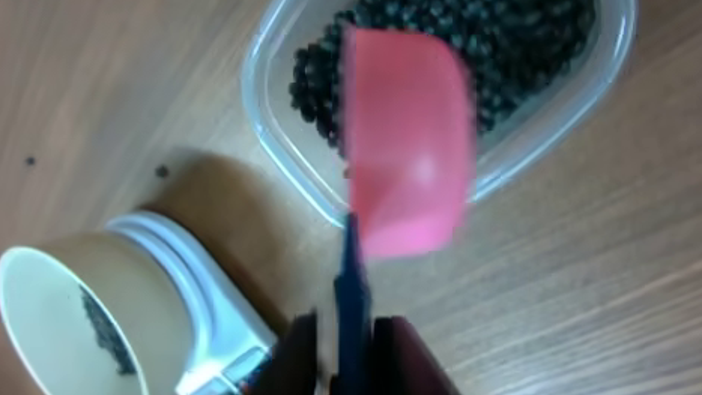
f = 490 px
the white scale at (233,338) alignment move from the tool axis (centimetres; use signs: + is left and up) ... 9.5, -21.7
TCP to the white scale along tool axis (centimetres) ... 21.9
